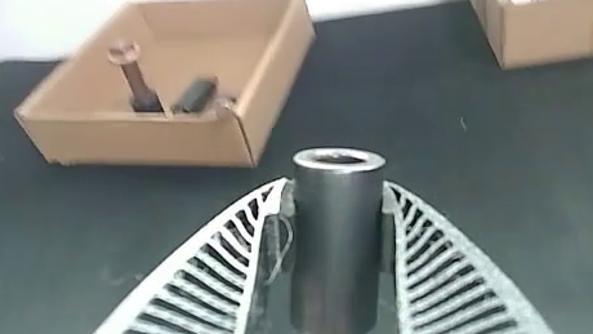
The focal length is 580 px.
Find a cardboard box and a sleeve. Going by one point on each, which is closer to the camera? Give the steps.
Cardboard box: at (136, 141), depth ≈ 36.2 cm
Sleeve: at (337, 237), depth ≈ 12.2 cm
Depths: 12.2 < 36.2
Closer: sleeve
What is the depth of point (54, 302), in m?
0.29
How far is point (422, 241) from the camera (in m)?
0.11
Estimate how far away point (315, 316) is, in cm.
12.5
